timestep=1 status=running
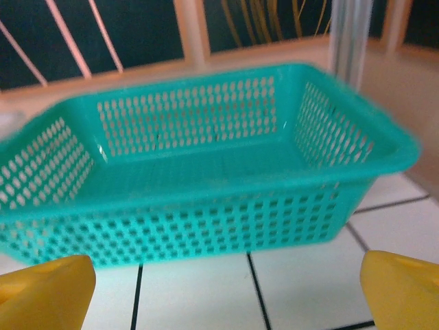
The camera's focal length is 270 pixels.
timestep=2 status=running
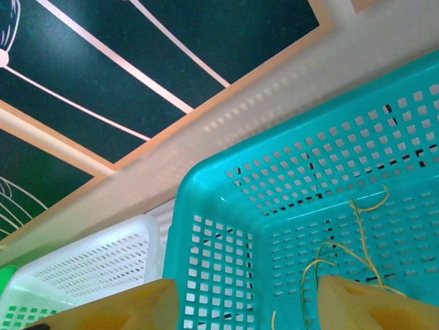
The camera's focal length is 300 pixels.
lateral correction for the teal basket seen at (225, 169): left
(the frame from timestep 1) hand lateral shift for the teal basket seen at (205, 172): left: 2.0 cm
